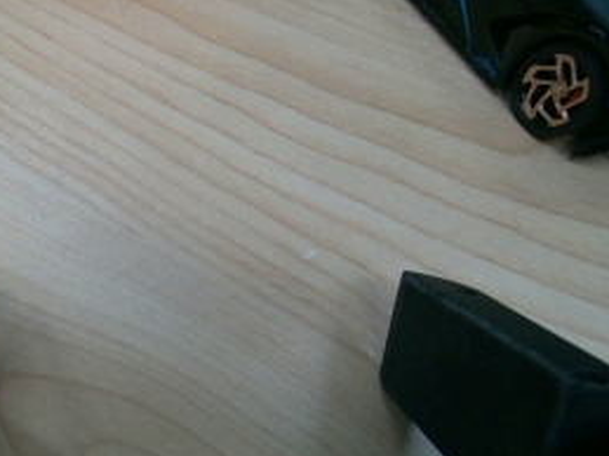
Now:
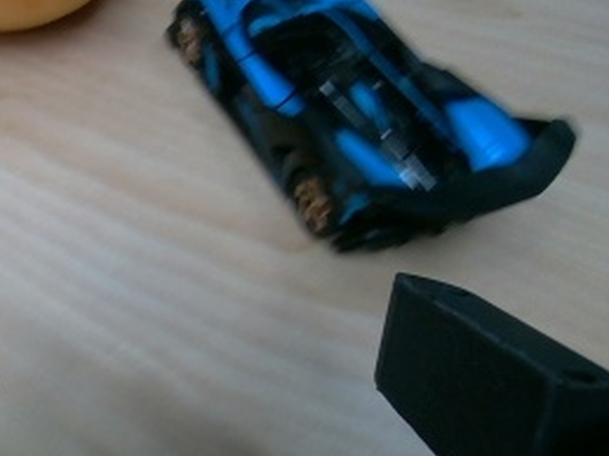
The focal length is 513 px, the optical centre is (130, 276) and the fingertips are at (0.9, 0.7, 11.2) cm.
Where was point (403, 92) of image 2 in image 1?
out of view
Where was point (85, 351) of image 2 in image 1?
[265, 255]
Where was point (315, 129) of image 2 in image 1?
out of view
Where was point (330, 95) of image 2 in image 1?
out of view
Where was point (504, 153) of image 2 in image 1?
out of view
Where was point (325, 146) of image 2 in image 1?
[598, 7]
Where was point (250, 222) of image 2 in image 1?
[453, 115]
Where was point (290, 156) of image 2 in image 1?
[521, 31]
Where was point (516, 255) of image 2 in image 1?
out of view
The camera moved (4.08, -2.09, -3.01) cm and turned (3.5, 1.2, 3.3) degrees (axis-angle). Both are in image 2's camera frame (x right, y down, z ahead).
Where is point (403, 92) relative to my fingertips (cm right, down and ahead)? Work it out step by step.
Same point in image 1: out of view, so can't triangulate
Estimated depth ~ 15.6 cm
Right of the camera = (x - centre x) * depth / focal length = (403 - 130) * 15.6 / 513 = 8.3 cm
Down from the camera = (y - centre y) * depth / focal length = (92 - 276) * 15.6 / 513 = -5.6 cm
Offset = (right, down, depth) - fingertips = (8.3, -5.6, 15.6) - (0.9, 0.7, 11.2) = (7.4, -6.3, 4.4) cm
Between the fingers? no
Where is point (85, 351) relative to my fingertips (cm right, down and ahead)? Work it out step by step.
Same point in image 1: (265, 255)
Lens distortion: small
Corrected for the turn = (265, 255) rotated by (-3.5, -1.2, -3.3) degrees = (253, 279)
Parallax in x = 253 - 85 = 168 px
Pixels from centre = 253 - 130 = 123 px
Depth = (focal length * move right - pixels from centre * move ahead) / parallax = (513 * 4.08 - 123 * (-3.01)) / 168 = (2093.04 - (-370.23)) / 168 = 2463.27 / 168 = 14.7 cm
Right of the camera = (x - centre x) * depth / focal length = (85 - 130) * 14.7 / 513 = -1.3 cm
Down from the camera = (y - centre y) * depth / focal length = (351 - 276) * 14.7 / 513 = 2.1 cm
Offset = (right, down, depth) - fingertips = (-1.3, 2.1, 14.7) - (0.9, 0.7, 11.2) = (-2.2, 1.4, 3.5) cm
Between the fingers? no
